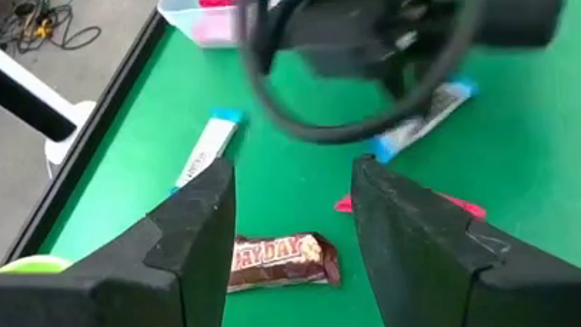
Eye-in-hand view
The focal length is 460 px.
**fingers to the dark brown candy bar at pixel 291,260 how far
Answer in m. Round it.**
0.22 m

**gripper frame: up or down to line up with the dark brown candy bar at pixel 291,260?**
down

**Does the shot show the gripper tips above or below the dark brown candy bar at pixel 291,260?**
above

